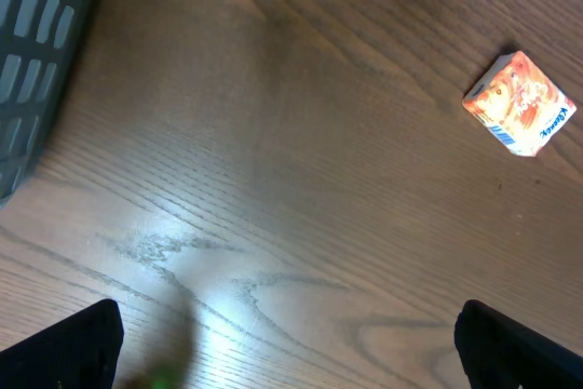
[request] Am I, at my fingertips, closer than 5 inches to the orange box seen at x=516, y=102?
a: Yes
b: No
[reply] b
